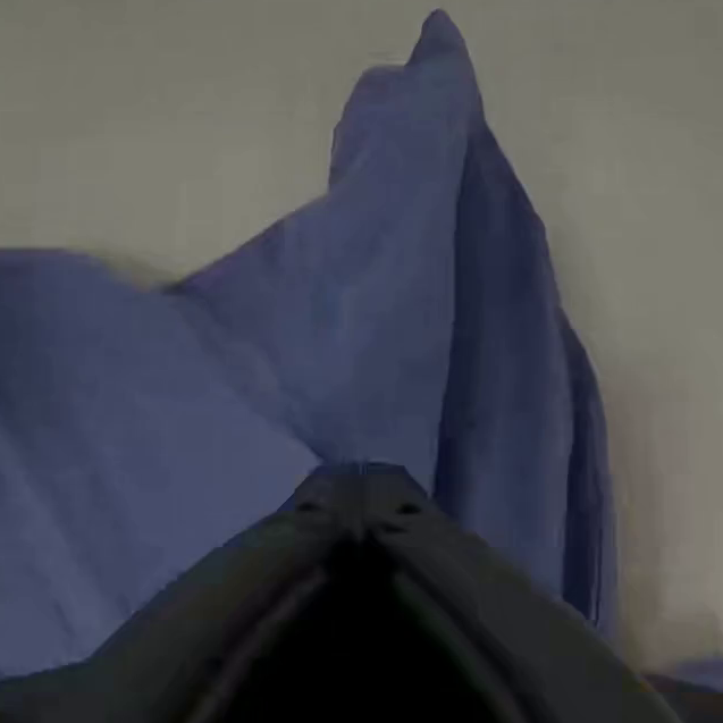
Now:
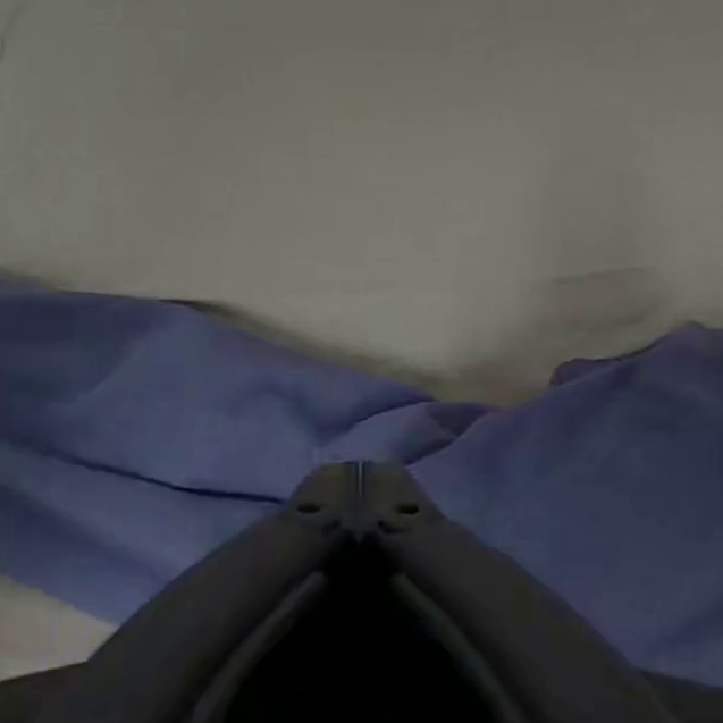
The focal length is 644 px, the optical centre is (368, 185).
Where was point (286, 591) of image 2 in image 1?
on the gripper
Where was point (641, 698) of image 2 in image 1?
on the gripper
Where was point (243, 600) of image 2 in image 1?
on the gripper
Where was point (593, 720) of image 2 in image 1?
on the gripper
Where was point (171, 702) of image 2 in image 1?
on the gripper
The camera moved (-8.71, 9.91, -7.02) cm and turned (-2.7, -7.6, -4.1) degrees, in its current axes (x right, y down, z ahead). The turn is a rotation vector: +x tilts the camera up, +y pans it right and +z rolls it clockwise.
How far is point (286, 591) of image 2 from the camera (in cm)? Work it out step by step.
Same point in image 1: it moves with the camera, so can't triangulate
Depth ≈ 6.8 cm
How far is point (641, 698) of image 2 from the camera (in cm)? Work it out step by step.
Same point in image 1: it moves with the camera, so can't triangulate
Depth ≈ 4.5 cm
